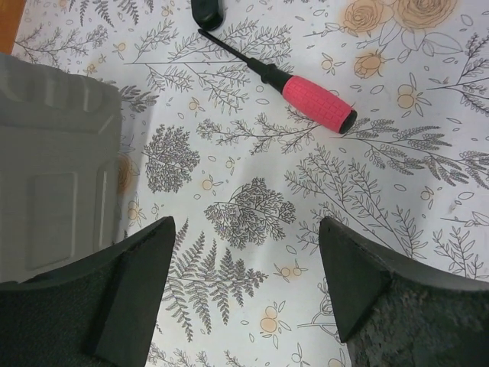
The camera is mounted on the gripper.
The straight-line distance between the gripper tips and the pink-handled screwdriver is 10.9 centimetres.
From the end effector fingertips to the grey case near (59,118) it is 15.0 centimetres.
